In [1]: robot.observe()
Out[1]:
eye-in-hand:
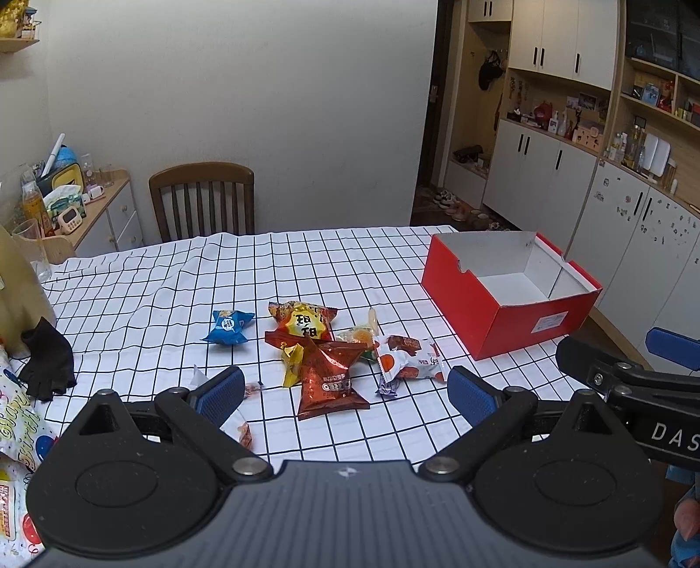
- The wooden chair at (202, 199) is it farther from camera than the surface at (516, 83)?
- no
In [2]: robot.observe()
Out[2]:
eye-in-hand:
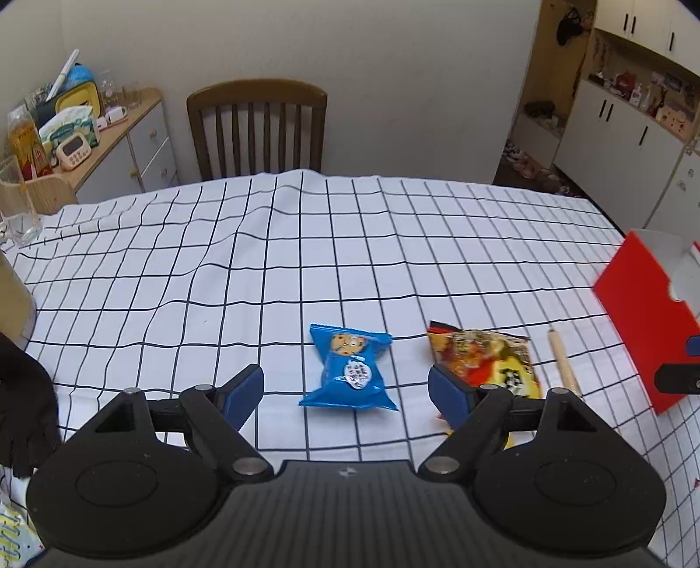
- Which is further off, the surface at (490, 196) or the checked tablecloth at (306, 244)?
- the surface at (490, 196)
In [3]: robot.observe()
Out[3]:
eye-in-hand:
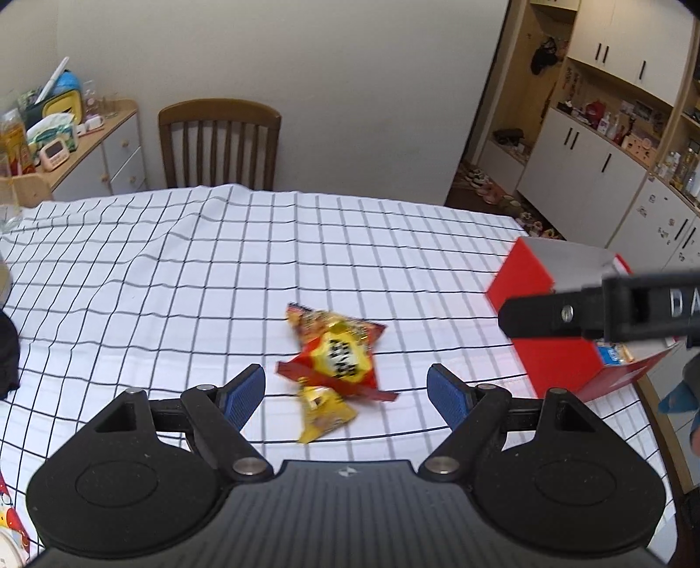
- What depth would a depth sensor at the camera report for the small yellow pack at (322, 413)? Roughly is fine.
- approximately 10 inches
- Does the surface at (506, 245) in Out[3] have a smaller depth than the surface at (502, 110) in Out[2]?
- yes
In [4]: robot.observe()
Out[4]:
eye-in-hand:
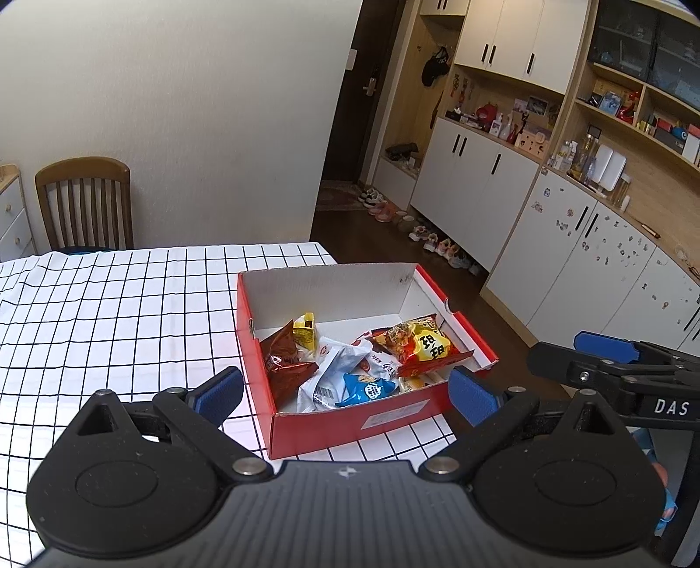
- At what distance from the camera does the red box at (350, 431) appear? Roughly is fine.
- approximately 13 inches
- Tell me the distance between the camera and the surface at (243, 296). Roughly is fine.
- approximately 14 inches
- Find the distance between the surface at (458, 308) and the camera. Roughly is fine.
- approximately 76 inches
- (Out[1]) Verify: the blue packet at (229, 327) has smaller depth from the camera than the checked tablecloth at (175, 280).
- yes
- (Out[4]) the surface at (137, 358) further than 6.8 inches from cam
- yes
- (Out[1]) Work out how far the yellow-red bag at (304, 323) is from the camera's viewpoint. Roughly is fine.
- approximately 17 inches
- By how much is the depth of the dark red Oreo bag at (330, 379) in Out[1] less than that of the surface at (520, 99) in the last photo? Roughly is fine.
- 57 inches
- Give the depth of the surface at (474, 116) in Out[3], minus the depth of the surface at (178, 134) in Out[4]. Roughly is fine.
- 6 inches
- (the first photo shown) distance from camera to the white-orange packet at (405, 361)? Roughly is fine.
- approximately 16 inches
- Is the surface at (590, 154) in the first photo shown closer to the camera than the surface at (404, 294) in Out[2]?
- no
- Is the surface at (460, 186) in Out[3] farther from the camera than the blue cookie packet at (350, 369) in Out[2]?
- yes
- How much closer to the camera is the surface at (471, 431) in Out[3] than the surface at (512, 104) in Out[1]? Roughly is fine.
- 81 inches
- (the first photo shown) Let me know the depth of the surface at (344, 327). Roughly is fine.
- approximately 20 inches
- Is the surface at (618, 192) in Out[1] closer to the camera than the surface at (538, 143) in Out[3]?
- yes
